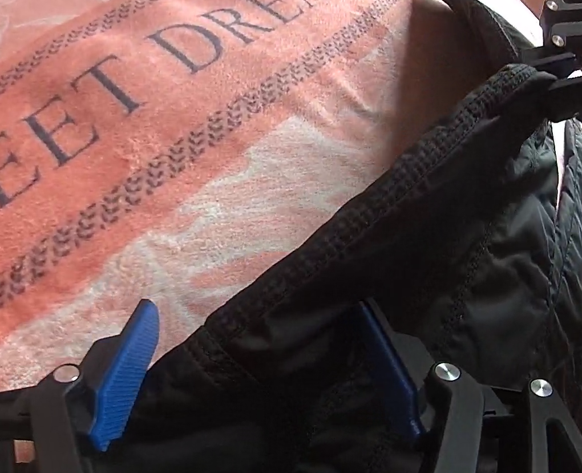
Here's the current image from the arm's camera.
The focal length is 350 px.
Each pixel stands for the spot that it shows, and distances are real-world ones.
A straight line from point column 434, row 471 to point column 177, row 254 would be 0.133m long.
Measured in 3D, the distance from point column 1, row 423 to point column 40, row 118 is 0.153m.
Between point column 434, row 471 and point column 374, row 87, the greater distance from the camera belongs to point column 374, row 87.
